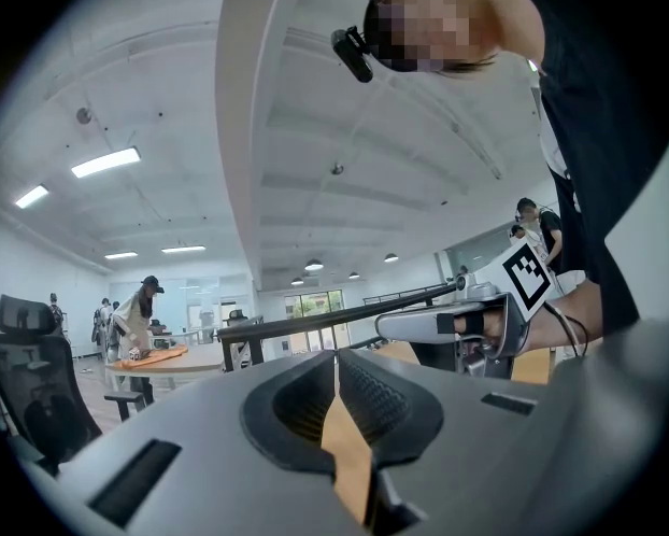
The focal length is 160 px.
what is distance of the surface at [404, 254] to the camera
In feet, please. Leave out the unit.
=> 22.1
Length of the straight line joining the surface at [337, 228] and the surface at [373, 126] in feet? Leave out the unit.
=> 11.6
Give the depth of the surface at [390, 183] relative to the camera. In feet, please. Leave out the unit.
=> 12.6
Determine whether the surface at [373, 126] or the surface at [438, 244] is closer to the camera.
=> surface at [373, 126]
